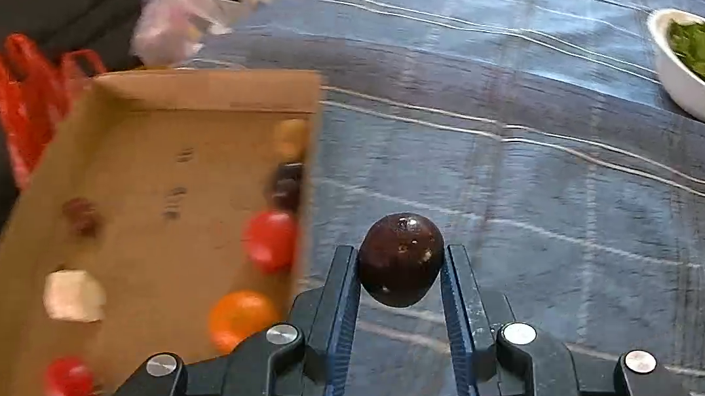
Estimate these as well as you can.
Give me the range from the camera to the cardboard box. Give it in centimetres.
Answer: 27.1
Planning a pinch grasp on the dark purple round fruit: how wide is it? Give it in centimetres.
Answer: 2.4
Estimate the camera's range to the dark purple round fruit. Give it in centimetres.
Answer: 11.0
